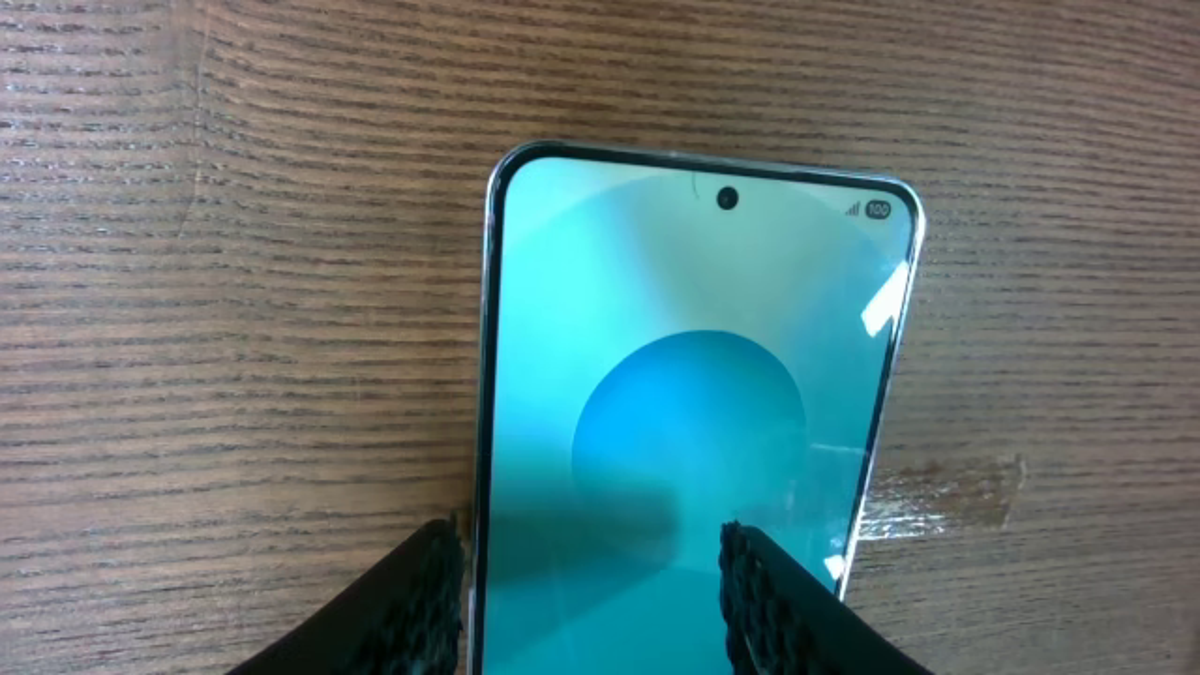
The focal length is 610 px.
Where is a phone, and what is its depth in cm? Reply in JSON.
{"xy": [698, 278], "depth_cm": 9.5}
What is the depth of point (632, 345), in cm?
9.6
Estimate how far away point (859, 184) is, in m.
0.099
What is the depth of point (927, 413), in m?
0.123
